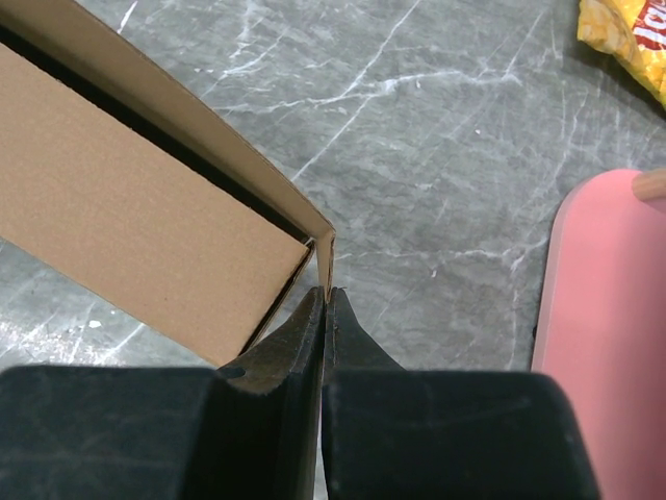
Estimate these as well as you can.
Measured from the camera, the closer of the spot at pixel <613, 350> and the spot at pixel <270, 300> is the spot at pixel <270, 300>.
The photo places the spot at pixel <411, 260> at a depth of 384 mm.
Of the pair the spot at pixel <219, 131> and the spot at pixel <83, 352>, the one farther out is the spot at pixel <83, 352>.
